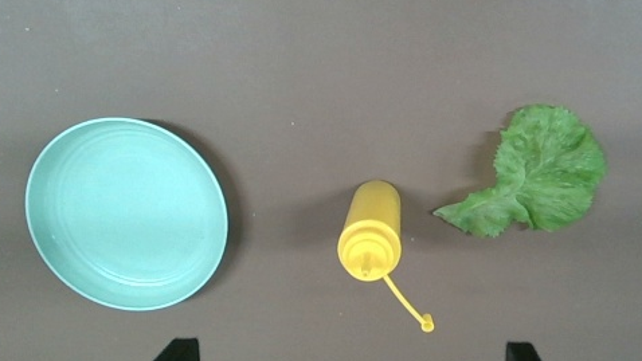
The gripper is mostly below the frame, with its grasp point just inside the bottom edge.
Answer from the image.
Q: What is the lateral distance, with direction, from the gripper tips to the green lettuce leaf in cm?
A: Roughly 16.9cm to the right for the green lettuce leaf.
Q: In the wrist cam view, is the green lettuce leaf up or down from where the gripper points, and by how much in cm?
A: Nudge it 2.3cm up.
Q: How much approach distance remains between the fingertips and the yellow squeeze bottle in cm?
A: Around 20.8cm to go.
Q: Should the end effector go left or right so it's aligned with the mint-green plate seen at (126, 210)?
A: Left, as far as I can tell.
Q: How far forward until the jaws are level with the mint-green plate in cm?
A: Roughly 36.1cm.
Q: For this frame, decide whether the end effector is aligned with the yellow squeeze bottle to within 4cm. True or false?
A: true
